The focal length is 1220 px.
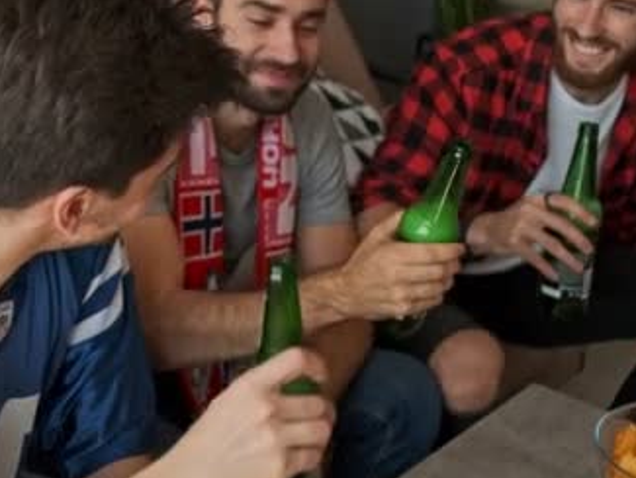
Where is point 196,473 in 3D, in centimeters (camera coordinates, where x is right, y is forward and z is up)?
(-10, 104, -20)

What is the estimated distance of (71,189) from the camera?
1091mm

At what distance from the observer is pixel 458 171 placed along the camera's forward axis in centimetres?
165

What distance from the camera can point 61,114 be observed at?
1040 millimetres

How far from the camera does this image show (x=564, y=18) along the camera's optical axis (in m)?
2.05

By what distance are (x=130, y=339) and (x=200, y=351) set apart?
0.31m

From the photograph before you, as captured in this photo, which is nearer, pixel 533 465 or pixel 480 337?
pixel 533 465

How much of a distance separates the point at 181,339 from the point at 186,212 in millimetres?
201

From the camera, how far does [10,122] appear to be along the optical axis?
104 cm

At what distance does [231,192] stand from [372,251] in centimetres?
39

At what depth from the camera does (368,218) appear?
207 centimetres

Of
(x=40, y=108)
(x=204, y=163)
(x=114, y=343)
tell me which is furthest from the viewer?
(x=204, y=163)

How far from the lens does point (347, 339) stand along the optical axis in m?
1.86

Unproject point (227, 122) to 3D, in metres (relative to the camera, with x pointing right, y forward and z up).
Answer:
(-0.14, 1.82, 0.17)

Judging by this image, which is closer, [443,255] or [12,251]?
[12,251]

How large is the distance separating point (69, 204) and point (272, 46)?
71cm

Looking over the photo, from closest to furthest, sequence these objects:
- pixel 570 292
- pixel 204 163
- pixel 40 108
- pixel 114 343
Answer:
1. pixel 40 108
2. pixel 114 343
3. pixel 204 163
4. pixel 570 292

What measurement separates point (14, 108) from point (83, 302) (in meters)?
0.36

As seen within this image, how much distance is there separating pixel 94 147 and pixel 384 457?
3.10 feet

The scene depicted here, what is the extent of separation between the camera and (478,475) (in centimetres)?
145

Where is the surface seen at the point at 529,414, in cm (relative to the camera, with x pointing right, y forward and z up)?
(27, 160, -23)

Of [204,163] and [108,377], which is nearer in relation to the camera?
[108,377]

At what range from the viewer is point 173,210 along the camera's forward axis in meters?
1.79
